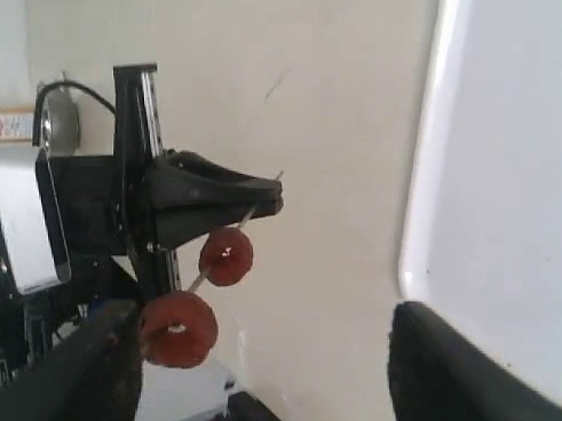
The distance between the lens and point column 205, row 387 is one hundred fifty centimetres.
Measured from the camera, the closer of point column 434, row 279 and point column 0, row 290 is point column 434, row 279.
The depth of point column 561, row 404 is thirty-four centimetres.
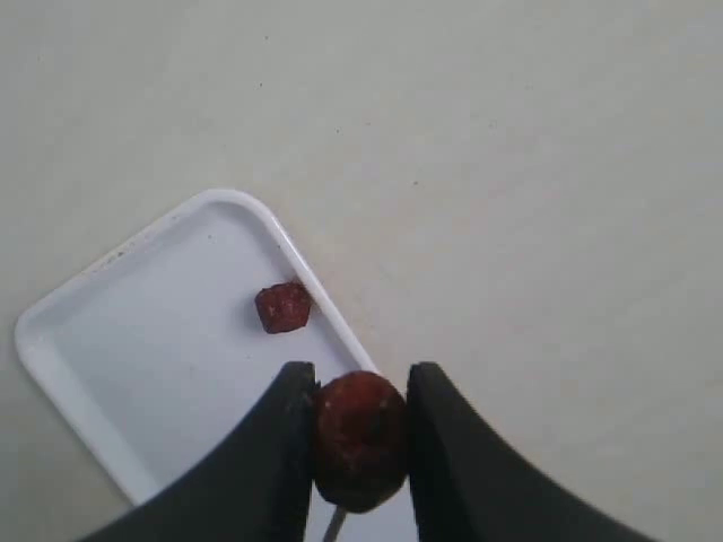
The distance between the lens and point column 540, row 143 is twenty-four centimetres.
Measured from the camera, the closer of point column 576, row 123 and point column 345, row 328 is point column 576, row 123.
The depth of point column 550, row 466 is twenty-nine centimetres.
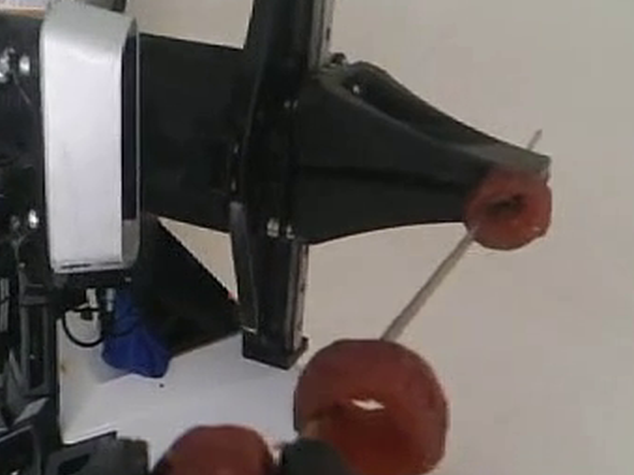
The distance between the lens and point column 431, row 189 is twenty-six centimetres.
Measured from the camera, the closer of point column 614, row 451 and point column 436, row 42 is point column 614, row 451.
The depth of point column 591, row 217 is forty-seven centimetres.
